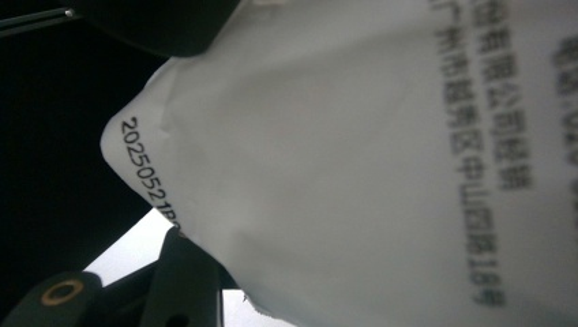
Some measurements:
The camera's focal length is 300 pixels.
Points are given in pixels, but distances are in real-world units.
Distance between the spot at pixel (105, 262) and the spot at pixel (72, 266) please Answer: ~2.0 in
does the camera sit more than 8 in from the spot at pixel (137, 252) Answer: yep
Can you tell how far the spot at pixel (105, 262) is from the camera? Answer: ~13.1 in
